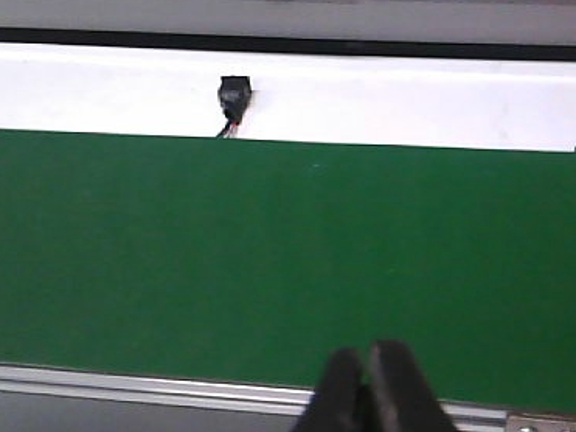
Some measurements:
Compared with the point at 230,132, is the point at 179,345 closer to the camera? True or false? true
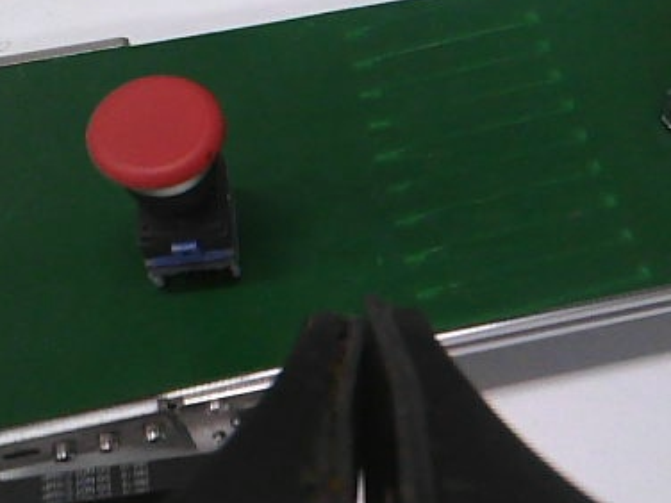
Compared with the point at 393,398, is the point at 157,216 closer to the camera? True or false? false
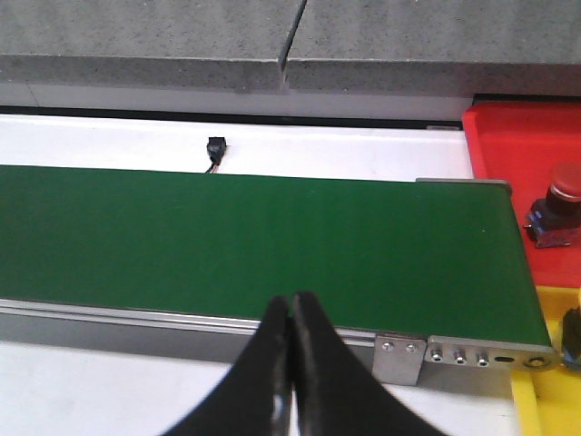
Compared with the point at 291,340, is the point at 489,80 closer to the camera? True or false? false
